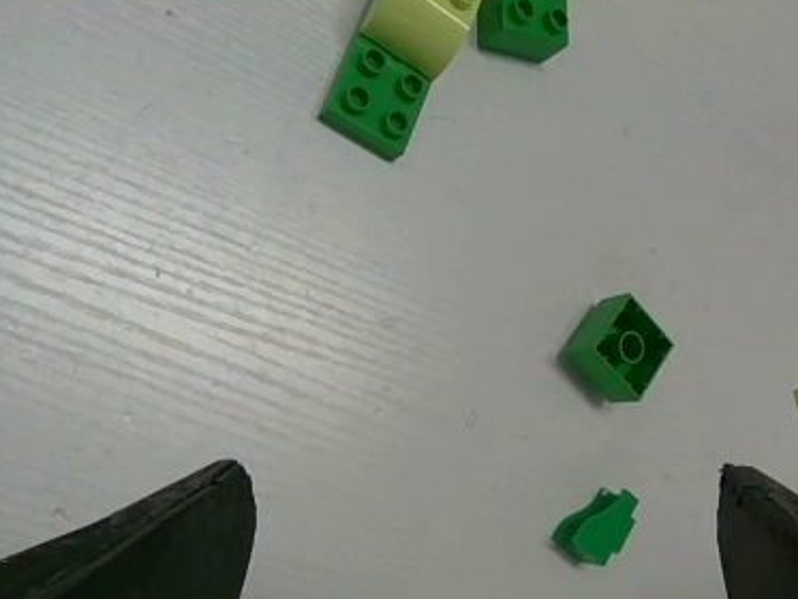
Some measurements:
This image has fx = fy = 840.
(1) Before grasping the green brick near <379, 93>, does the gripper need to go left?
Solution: Yes
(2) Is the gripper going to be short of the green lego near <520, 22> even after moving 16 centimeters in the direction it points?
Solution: Yes
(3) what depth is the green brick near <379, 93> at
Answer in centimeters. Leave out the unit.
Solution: 29.9
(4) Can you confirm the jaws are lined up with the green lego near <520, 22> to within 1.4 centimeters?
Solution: No
